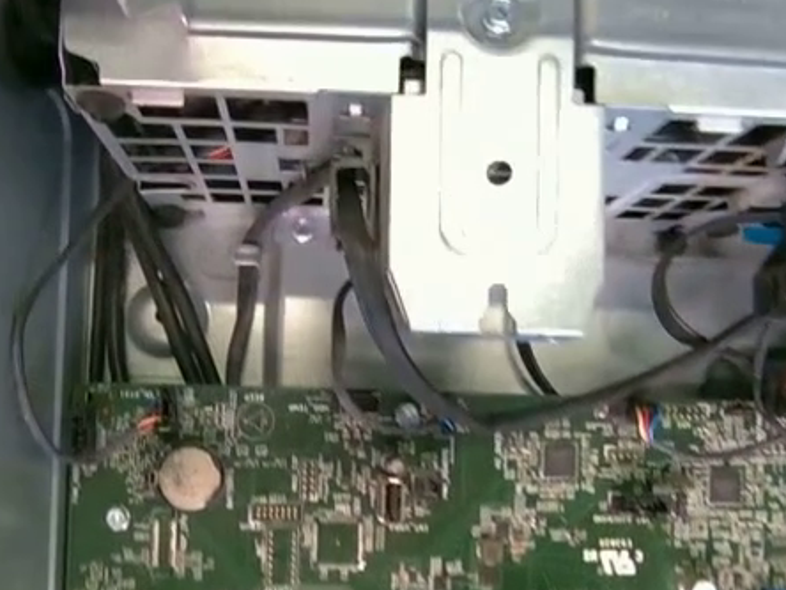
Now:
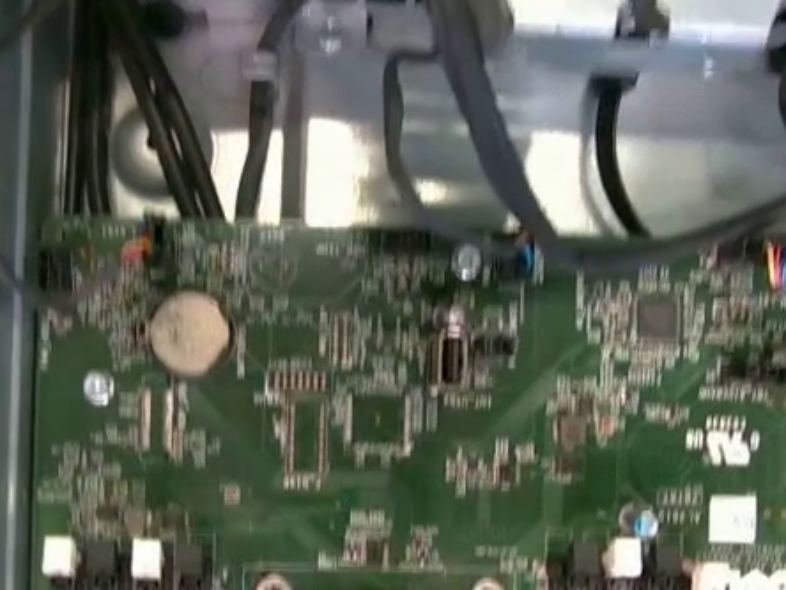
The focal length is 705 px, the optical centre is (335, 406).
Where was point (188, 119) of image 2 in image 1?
[188, 298]
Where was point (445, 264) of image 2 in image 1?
[390, 419]
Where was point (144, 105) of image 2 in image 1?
[153, 291]
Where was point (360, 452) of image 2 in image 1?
[323, 568]
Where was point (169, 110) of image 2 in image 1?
[173, 293]
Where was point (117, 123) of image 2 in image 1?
[131, 296]
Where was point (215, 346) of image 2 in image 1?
[209, 488]
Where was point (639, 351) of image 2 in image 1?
[546, 486]
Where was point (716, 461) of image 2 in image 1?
[608, 572]
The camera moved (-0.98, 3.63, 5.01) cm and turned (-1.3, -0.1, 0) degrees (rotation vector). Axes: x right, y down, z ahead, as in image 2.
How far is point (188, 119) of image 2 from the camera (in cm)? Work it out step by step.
Same point in image 1: (188, 298)
Lens distortion: small
Without the rotation = (188, 298) rotated by (1.3, 0.1, 0) degrees = (189, 282)
Parallax in y = 282 - 119 = 163 px
Pixels from centre = 282 - 406 = -124 px
Depth = (focal length * move down - pixels from centre * move ahead) / parallax = (705 * 3.63 - (-124) * 5.01) / 163 = (2559.15 - (-621.24)) / 163 = 3180.39 / 163 = 19.5 cm
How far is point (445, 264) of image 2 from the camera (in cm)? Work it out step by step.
Same point in image 1: (390, 419)
Lens distortion: small
Without the rotation = (390, 419) rotated by (1.3, 0.1, 0) degrees = (391, 403)
Parallax in y = 403 - 264 = 139 px
Pixels from centre = 403 - 406 = -3 px
Depth = (focal length * move down - pixels from centre * move ahead) / parallax = (705 * 3.63 - (-3) * 5.01) / 139 = (2559.15 - (-15.03)) / 139 = 2574.18 / 139 = 18.5 cm
